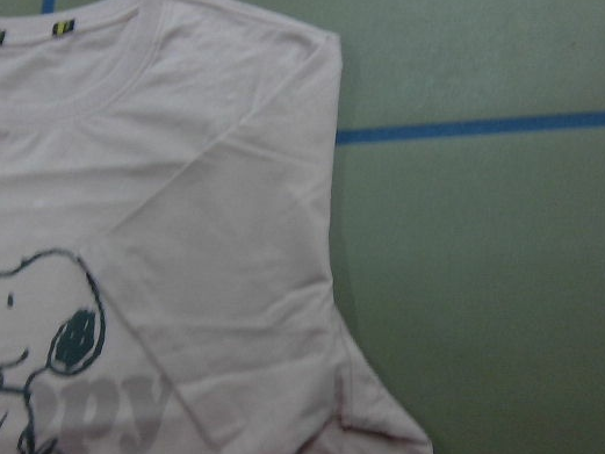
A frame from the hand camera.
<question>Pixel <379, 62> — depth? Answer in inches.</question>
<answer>14.0 in.</answer>
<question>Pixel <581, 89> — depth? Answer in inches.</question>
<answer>13.1 in.</answer>
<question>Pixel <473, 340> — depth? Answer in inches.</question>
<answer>11.8 in.</answer>
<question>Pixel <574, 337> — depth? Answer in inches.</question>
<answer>11.6 in.</answer>
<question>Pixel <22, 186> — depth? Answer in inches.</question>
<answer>14.1 in.</answer>
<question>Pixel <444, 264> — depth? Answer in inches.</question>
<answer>12.4 in.</answer>
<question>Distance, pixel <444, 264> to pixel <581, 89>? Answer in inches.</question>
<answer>5.5 in.</answer>
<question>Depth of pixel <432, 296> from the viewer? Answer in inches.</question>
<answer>12.2 in.</answer>
